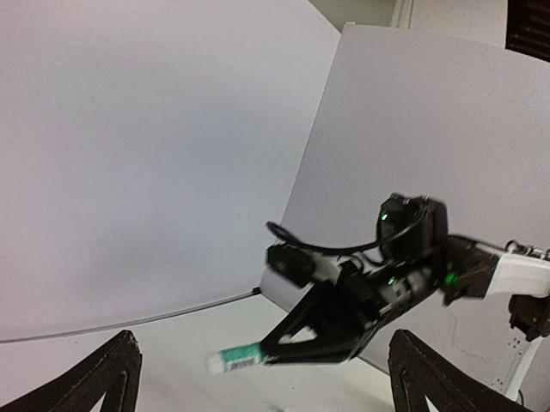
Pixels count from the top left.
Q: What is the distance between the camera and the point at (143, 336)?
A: It's roughly 22.3 inches from the lens.
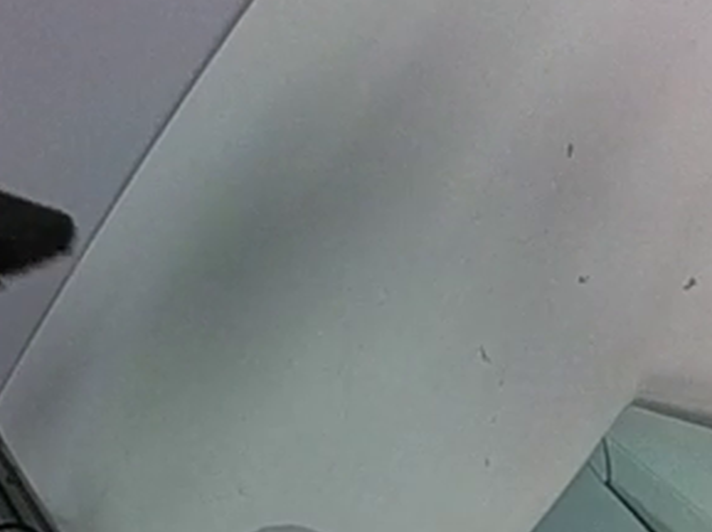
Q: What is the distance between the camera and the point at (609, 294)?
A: It's roughly 15.6 inches from the lens.
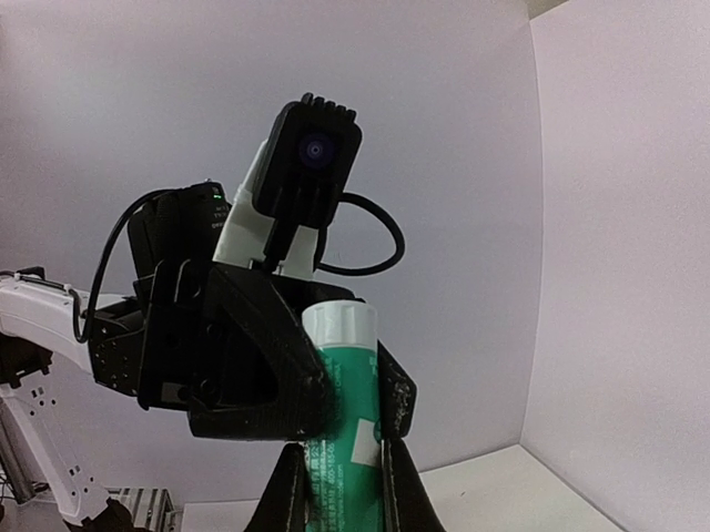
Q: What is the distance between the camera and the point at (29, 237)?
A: It's roughly 17.9 inches from the lens.
